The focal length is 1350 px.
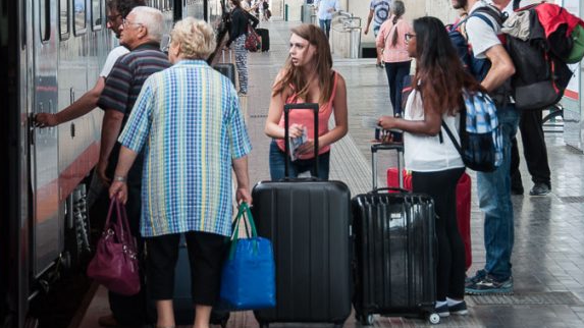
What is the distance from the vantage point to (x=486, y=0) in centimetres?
823

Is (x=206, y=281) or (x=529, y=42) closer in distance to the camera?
(x=206, y=281)

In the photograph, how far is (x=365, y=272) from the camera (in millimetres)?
7380

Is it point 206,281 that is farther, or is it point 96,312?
point 96,312

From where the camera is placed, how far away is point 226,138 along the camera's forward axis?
6723 millimetres

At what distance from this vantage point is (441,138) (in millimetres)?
7367

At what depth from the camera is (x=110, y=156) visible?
24.1 feet

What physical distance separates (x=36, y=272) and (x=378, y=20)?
24142 millimetres

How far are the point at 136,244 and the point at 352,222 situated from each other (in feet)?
3.87

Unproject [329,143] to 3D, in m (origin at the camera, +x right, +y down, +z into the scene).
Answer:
(0.22, -0.12, 7.88)

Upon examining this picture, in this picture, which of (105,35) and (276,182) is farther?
(105,35)

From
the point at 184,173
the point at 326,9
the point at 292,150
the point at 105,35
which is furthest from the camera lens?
the point at 326,9

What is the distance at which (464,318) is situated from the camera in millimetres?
7722

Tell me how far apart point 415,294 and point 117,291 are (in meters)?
1.63

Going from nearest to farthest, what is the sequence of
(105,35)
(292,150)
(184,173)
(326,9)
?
1. (184,173)
2. (292,150)
3. (105,35)
4. (326,9)

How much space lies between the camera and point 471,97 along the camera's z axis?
24.2 feet

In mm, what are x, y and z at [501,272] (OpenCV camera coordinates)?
(1279, 661, 8304)

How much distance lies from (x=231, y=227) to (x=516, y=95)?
2.89 metres

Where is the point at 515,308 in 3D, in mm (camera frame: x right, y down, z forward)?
(1312, 848, 8020)

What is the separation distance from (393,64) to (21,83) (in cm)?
1233

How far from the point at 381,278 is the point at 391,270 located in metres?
0.07

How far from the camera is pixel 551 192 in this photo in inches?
492

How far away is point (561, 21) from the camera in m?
9.24
